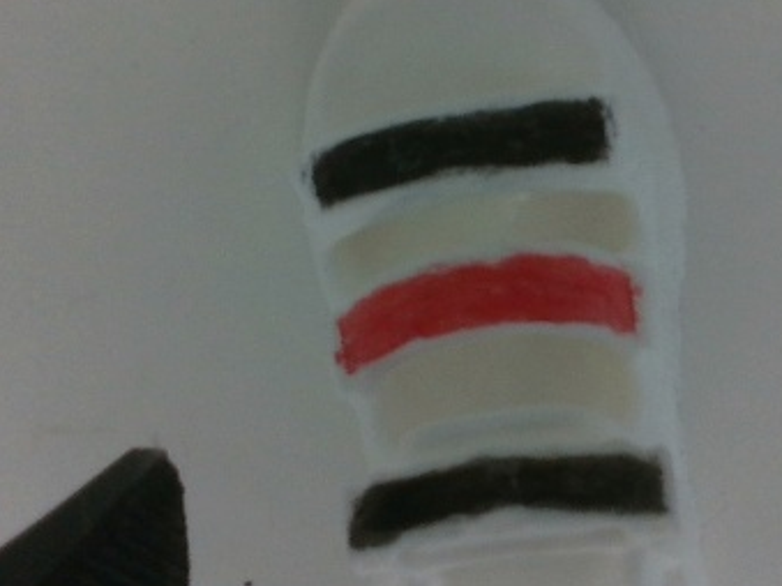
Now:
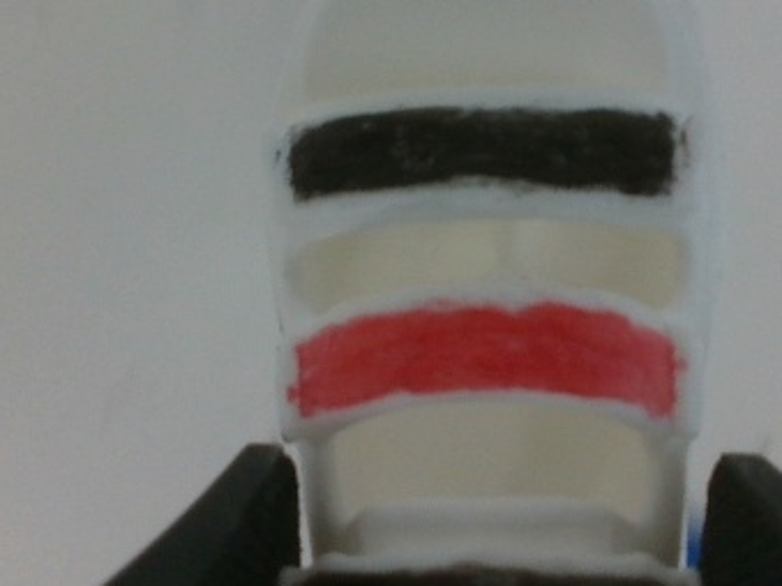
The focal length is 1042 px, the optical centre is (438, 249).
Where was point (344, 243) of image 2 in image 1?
moved
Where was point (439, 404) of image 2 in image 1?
moved
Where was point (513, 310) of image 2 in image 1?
moved
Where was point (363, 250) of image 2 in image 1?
moved
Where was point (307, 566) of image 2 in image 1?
moved
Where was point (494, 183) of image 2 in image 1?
moved
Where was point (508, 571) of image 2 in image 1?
moved
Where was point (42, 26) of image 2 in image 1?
out of view
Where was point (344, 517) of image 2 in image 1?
moved
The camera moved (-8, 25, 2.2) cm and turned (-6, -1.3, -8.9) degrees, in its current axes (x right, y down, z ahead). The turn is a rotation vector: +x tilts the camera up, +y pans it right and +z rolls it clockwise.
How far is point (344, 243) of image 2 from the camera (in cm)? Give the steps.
Match in image 1: it moved, so can't triangulate
Estimated depth: about 11.4 cm
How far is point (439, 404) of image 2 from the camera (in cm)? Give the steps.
Match in image 1: it moved, so can't triangulate
Estimated depth: about 11.2 cm
